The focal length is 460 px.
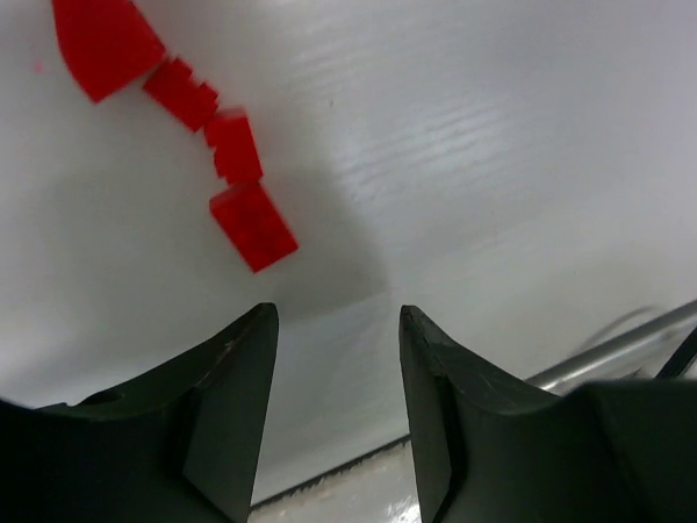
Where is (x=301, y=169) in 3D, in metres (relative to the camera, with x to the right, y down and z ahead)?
(-0.014, -0.027, 0.135)

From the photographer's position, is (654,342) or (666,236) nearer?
(666,236)

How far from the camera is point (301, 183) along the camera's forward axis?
136 mm

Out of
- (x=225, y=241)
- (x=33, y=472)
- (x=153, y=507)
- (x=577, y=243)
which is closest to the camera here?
(x=33, y=472)

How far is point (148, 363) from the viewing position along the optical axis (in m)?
0.150

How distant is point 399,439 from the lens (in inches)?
7.98

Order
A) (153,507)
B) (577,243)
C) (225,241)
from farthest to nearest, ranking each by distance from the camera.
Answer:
(577,243), (225,241), (153,507)

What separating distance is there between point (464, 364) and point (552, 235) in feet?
0.334

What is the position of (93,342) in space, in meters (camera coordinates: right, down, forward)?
(-0.080, 0.025, 0.142)

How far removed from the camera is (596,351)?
0.688ft

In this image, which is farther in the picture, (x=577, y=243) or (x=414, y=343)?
(x=577, y=243)

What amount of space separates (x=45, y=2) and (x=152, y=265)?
0.069 meters

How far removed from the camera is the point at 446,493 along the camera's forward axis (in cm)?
7.2

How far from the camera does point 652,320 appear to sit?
8.38 inches

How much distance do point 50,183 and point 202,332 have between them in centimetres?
6.2

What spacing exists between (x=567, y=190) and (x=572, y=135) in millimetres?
20

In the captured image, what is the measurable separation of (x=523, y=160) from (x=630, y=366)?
0.127 meters

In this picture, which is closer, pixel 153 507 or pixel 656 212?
pixel 153 507

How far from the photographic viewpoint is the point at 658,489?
0.095ft

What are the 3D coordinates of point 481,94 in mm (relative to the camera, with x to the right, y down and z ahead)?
(41, -51, 139)

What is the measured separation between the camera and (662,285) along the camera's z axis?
0.203 meters

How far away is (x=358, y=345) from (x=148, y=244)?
0.268ft

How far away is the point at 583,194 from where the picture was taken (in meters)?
0.167
